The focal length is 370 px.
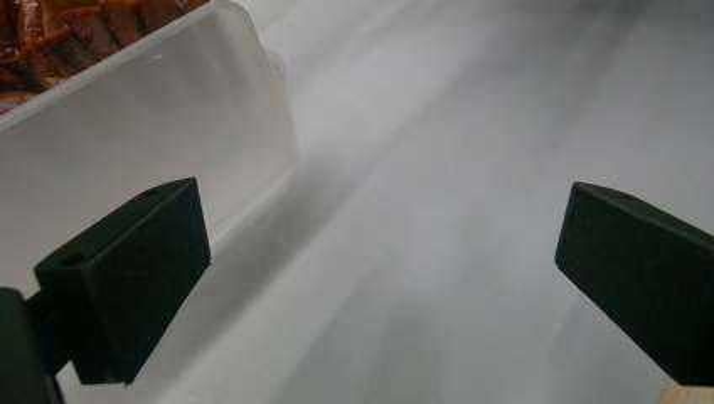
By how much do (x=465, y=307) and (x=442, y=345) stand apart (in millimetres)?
17

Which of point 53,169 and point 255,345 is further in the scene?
point 255,345

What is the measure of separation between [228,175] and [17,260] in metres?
0.072

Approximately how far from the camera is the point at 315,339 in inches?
5.51

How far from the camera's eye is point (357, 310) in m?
0.144

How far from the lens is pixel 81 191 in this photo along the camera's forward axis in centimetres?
10.9

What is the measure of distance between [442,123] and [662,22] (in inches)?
6.22

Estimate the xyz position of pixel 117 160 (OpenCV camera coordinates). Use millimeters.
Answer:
(-74, -13, 112)

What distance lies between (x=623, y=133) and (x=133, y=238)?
0.207 meters

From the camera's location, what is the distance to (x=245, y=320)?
14.8 cm

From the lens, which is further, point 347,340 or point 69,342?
point 347,340

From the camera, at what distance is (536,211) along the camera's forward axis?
159 millimetres

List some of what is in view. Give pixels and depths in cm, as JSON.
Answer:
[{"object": "pouch", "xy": [51, 32], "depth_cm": 16.6}, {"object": "container", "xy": [143, 118], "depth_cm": 11.2}]

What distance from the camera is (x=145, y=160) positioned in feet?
0.393

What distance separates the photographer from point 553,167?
17.1 centimetres

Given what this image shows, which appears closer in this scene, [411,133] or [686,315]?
[686,315]

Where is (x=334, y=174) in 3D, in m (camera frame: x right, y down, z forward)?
(-0.012, -0.014, 0.186)

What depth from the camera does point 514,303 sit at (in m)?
0.137
